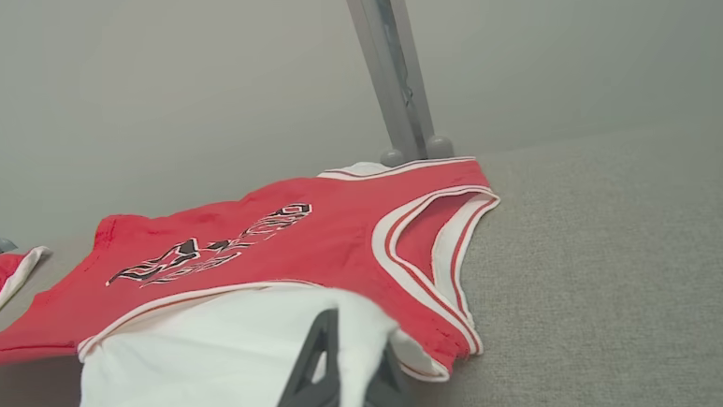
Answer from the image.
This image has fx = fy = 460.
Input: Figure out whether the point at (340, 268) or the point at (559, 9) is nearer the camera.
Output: the point at (340, 268)
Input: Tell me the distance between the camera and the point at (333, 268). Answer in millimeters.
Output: 294 mm
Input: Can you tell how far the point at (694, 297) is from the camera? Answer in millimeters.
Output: 227 mm
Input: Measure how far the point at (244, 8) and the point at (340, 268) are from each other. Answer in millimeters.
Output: 483 mm
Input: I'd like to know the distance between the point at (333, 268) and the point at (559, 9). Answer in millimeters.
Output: 469 mm
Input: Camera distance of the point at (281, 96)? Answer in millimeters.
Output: 704 mm
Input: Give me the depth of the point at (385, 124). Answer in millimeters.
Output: 704 mm
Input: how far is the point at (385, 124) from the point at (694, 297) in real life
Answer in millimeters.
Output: 520 mm
